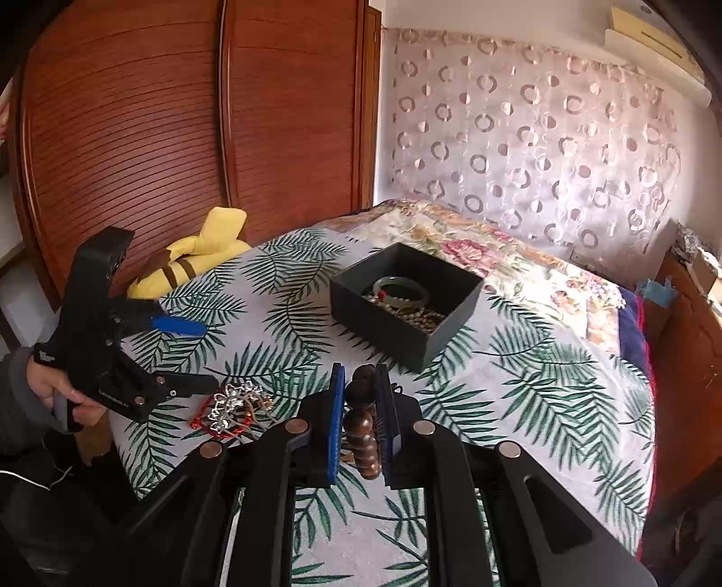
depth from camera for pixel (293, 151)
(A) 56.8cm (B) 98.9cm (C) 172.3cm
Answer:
B
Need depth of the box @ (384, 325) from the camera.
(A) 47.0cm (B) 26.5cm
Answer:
B
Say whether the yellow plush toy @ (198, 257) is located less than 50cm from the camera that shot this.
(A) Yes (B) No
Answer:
B
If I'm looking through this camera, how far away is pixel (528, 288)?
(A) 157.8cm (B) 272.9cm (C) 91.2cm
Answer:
C
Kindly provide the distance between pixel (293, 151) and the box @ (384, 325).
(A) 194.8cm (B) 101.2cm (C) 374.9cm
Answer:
B
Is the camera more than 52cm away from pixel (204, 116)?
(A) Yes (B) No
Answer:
A
